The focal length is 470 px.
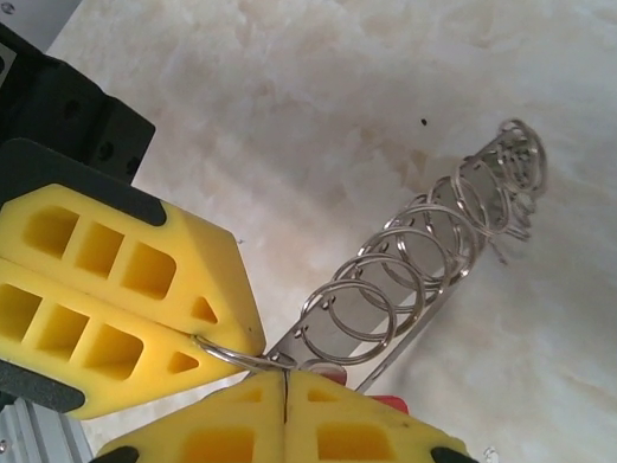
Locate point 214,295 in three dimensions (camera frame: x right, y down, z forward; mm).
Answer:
(-21, 14, 103)

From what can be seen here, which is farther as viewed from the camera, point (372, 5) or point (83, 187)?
point (372, 5)

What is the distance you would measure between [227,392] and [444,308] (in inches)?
6.25

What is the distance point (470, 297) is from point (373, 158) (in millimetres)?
93

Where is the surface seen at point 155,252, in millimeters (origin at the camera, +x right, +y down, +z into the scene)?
(-35, 5, 105)

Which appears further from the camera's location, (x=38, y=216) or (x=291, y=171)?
(x=291, y=171)

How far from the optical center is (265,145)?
0.309 m

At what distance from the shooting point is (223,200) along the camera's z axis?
314 millimetres

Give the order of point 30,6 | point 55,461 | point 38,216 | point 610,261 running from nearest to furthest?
point 38,216 < point 610,261 < point 55,461 < point 30,6

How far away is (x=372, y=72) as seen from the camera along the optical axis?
28.1cm

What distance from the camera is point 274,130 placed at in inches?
12.16

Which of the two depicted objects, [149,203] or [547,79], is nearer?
[149,203]

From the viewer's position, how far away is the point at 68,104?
0.137m

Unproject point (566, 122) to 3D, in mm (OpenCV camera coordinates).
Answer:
(118, -50, 216)

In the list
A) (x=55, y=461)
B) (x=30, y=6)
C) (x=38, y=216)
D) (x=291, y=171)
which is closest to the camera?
(x=38, y=216)

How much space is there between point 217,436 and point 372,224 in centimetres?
18.9

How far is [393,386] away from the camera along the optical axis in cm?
22.1

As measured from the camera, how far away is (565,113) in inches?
8.56

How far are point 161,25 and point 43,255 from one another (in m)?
0.390

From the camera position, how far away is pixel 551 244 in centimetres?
20.5

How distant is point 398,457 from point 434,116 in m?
0.216

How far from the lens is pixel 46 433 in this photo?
0.339 m

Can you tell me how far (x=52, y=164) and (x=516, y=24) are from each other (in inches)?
9.31
